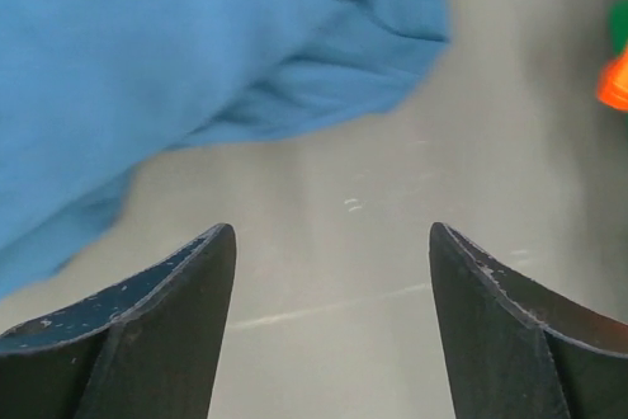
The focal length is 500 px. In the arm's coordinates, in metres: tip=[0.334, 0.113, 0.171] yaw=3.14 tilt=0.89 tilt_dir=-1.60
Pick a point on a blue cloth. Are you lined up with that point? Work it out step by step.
Blue cloth: at (138, 8)
Going straight down, the gripper lands at: (327, 203)
Error right in the picture ≈ -0.109 m
Error up in the picture ≈ 0.112 m
Picture right, in the arm's axes = (cos(yaw), sin(yaw)) = (cos(3.14), sin(3.14)) = (-1.000, 0.002)
Picture up, in the arm's axes = (-sin(yaw), cos(yaw)) = (-0.002, -1.000)
Move = error right × picture right + error up × picture up = -0.109 × (-1.000, 0.002) + 0.112 × (-0.002, -1.000) = (0.109, -0.112) m
Goal = tip + move = (0.334, 0.113) + (0.109, -0.112) = (0.443, 0.001) m
Length of the move = √(0.109² + (-0.112)²) = 0.156 m
Lined up (within 0.02 m)? 0.156 ≥ 0.02, so no
